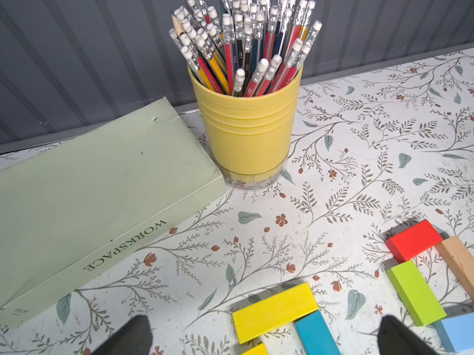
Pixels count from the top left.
**Would a person carrying the top yellow block @ (290, 304) over to the lime green block @ (419, 299) have to move it toward the right or the left side of the photo?**
Right.

**To get to the pale green book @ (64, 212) in this view, which way must the red block @ (421, 236) slide, left or right?**
Left.

**The light blue block @ (467, 331): which way does the pale green book have to move to get there, right or left?**
Right.

**To get the red block @ (421, 236) to the top yellow block @ (290, 304), which way does it have to go in the frame: down or up?**
Down.

**In the camera image, is the lime green block @ (419, 299) up or down from the red block @ (421, 236)?**
Down.

**So the gripper opens to 0.072 m. Is the lime green block @ (419, 299) too wide for it? True or false?**
False.

**Toward the pale green book, does the top yellow block @ (290, 304) need to move up or down in the image?**
Up.

**To place the pale green book at the light blue block @ (467, 331), would a person move it down or up in the picture?**
Down.

